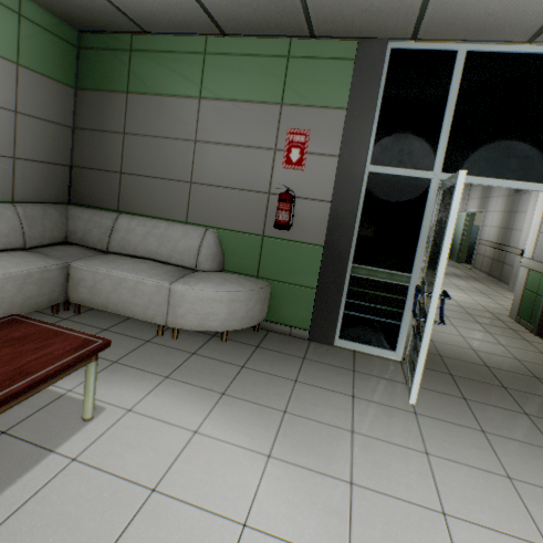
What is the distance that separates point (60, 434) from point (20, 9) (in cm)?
421

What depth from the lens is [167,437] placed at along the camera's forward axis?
229 cm

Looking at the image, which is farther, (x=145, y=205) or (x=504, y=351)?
(x=504, y=351)

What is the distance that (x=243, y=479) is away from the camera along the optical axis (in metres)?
2.07

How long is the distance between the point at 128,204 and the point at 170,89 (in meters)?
1.53

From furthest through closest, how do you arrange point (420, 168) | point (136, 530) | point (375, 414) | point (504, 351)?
point (504, 351)
point (420, 168)
point (375, 414)
point (136, 530)

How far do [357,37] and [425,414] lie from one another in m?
3.60

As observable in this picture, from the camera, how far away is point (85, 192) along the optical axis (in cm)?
462

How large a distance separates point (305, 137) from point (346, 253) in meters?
1.36

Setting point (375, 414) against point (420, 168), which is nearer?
point (375, 414)

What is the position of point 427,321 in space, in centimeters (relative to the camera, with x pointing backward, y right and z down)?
(-300, 128, 40)

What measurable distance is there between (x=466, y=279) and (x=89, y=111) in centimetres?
1042

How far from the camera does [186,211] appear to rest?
14.2 feet

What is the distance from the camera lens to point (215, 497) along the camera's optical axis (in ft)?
6.32

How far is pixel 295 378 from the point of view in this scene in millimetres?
3279

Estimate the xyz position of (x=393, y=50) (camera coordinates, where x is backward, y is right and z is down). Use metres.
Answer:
(-3.53, 1.25, -2.28)

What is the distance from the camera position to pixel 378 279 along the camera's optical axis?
156 inches

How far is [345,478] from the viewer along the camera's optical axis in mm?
2213

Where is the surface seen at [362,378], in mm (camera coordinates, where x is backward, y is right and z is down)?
(-3483, 857, 1005)

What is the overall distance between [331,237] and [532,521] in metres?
2.66

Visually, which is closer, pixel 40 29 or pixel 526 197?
pixel 40 29

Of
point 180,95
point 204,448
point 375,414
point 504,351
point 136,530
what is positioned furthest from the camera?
point 504,351

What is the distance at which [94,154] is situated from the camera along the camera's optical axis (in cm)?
449
